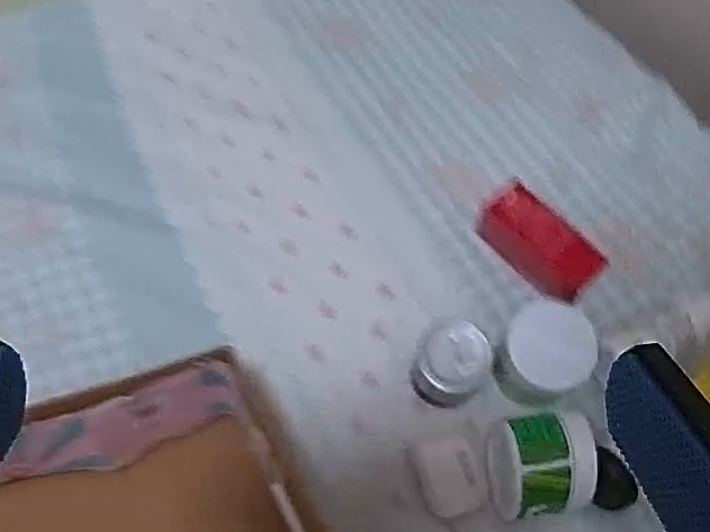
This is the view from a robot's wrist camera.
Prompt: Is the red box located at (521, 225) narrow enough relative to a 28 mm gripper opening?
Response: Nope

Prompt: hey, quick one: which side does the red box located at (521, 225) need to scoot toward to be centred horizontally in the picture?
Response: Left

